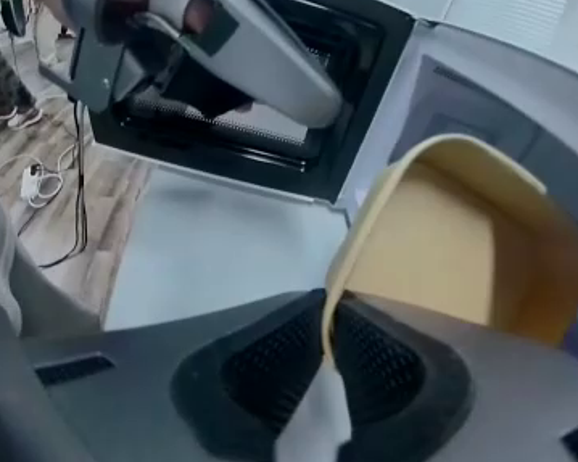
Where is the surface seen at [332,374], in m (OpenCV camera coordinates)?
(0.034, 0.128, 0.207)

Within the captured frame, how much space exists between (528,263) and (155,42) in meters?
0.28

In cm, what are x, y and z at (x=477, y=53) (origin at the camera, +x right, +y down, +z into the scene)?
(11.9, -10.9, 9.7)

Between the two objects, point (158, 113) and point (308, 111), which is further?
point (158, 113)

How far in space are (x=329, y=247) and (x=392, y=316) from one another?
0.21 m

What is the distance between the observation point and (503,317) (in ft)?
0.43

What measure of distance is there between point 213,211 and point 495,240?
0.28 m

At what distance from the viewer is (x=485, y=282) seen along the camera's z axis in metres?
0.13

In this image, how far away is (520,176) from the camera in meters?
0.09

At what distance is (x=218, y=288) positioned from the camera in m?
0.24

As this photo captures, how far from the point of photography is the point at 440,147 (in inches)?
3.78

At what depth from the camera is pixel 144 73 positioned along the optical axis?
0.11 metres

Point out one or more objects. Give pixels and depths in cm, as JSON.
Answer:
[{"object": "tan food container", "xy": [461, 242], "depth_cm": 12.6}]

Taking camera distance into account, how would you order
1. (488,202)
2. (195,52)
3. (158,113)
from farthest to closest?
(158,113) > (488,202) > (195,52)

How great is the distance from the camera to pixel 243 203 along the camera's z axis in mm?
309

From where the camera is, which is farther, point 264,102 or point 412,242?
point 412,242

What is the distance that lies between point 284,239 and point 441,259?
0.614ft

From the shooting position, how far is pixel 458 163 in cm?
10.2
